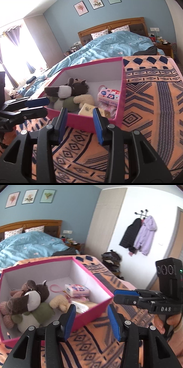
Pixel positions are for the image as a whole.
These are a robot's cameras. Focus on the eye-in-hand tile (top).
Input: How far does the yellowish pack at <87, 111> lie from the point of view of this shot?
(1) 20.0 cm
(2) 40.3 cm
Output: 1
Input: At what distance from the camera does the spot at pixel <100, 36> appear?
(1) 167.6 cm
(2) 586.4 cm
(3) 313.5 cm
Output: 1
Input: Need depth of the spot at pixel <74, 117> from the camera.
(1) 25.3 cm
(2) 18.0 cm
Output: 2
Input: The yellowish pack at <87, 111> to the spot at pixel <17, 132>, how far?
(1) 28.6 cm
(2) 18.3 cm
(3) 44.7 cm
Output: 3
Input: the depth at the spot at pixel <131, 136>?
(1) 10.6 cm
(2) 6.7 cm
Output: 2
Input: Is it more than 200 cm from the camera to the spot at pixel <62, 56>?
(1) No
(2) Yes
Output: 2
